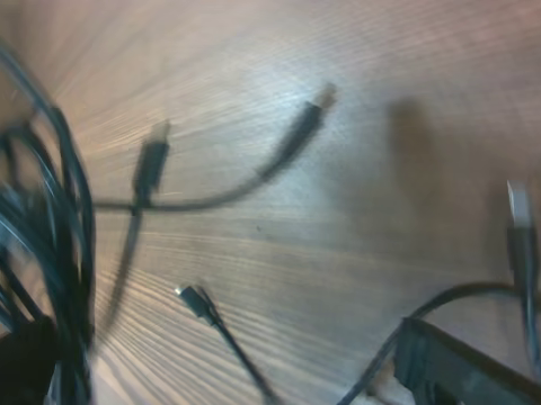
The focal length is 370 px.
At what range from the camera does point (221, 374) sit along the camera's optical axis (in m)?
0.257

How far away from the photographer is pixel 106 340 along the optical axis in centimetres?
40.7

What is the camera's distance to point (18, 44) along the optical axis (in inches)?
27.79

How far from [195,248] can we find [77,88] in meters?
0.325

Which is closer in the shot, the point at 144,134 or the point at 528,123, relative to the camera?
the point at 528,123

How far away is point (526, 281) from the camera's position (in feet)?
0.446

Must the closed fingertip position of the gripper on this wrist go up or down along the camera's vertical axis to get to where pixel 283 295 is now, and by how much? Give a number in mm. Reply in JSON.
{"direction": "down", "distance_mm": 19}

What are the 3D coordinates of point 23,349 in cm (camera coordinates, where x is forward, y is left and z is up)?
(7.2, 5.2, -3.1)

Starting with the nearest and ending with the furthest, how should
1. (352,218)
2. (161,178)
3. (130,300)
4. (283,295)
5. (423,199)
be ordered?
(423,199) → (352,218) → (283,295) → (161,178) → (130,300)

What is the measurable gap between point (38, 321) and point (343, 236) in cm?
13.9

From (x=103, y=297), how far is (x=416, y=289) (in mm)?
364

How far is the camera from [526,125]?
0.442 feet

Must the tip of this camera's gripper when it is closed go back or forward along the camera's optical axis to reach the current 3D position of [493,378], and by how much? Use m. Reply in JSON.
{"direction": "back", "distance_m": 0.027}

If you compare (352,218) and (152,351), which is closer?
(352,218)

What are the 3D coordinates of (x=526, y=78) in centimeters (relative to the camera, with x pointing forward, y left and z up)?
(13.5, -8.8, 4.3)

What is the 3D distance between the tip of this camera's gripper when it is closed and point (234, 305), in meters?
0.155

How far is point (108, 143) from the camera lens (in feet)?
1.271

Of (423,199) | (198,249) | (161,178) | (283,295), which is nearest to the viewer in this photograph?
(423,199)

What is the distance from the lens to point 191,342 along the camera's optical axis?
284 millimetres

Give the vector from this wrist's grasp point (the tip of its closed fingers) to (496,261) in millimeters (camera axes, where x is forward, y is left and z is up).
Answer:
(48, -92, 13)

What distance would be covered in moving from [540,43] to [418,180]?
60 mm

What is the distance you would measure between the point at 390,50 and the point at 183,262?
208 millimetres

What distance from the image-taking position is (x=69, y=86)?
47.7 centimetres

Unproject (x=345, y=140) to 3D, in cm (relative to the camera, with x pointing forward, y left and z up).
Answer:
(18.4, -3.6, 3.1)

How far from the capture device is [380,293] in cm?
17.3

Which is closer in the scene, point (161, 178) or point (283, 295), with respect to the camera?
point (283, 295)

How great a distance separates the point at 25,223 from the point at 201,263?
0.155 m
